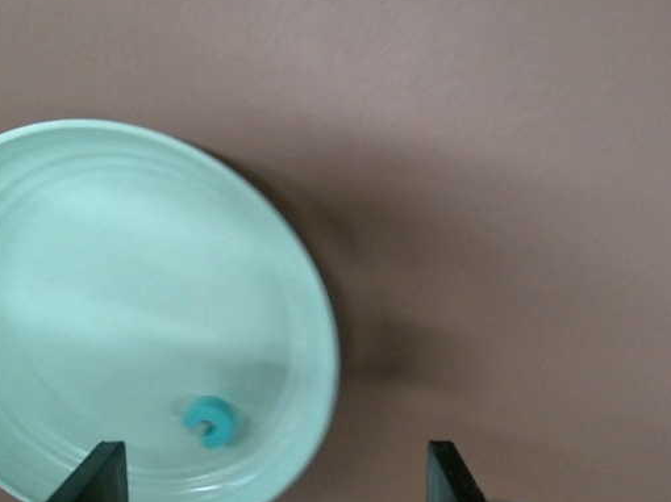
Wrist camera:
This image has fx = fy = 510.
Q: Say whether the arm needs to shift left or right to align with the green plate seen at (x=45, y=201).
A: left
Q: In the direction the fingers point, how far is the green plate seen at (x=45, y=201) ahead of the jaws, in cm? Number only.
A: 6
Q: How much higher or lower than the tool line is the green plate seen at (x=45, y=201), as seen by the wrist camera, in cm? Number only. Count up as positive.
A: 8
